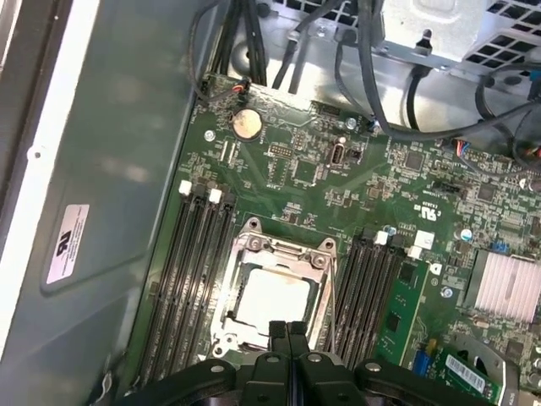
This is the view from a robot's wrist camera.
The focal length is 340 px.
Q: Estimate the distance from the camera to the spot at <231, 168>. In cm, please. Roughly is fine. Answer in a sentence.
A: It's roughly 24cm from the lens.
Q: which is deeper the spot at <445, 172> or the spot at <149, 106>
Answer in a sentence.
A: The spot at <445, 172> is the more distant one.
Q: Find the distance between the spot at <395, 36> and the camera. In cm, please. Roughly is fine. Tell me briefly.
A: Approximately 16cm.
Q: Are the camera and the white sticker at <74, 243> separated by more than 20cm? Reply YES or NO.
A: NO
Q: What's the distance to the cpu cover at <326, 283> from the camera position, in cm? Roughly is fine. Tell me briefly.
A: Roughly 24cm from the viewpoint.
